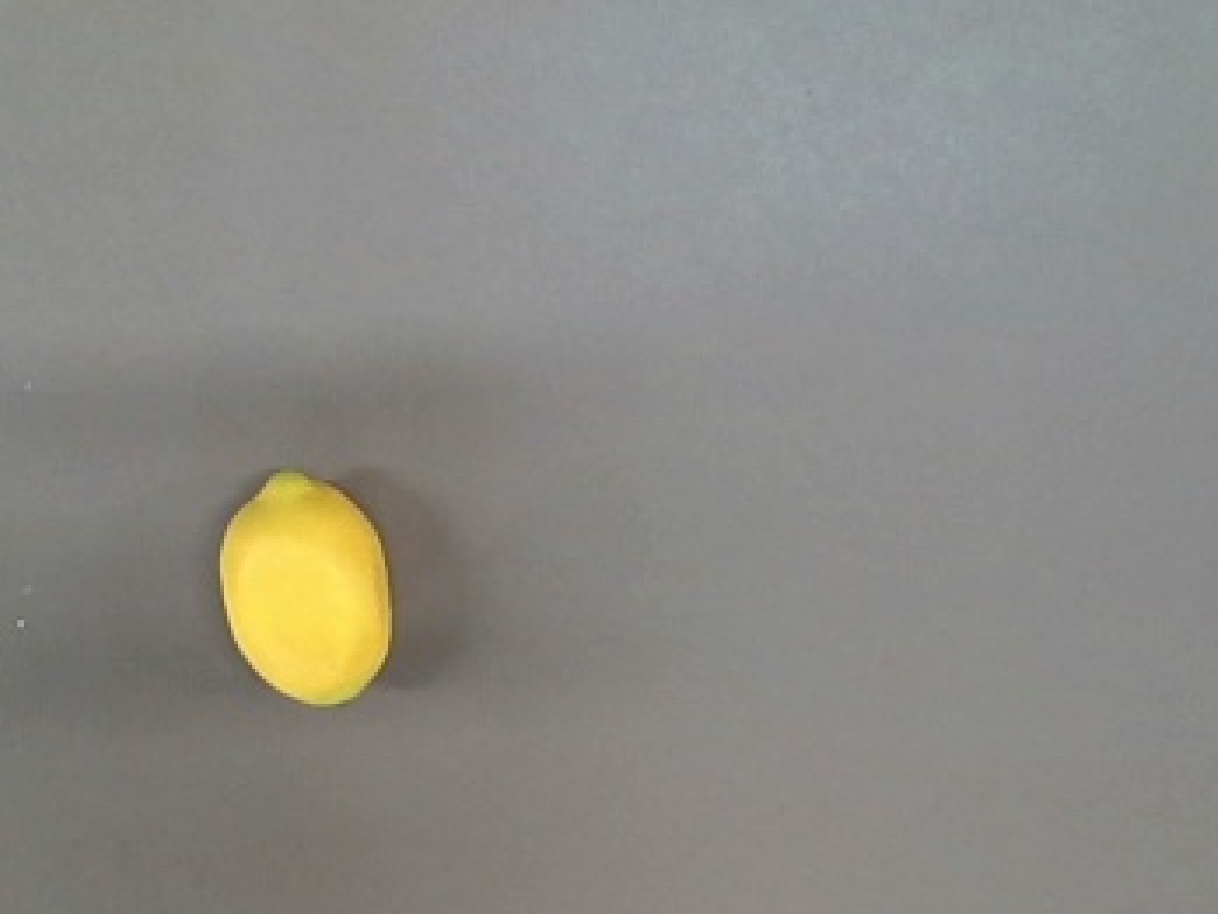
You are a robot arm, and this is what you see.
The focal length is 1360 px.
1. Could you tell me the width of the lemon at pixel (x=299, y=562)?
2.4 inches
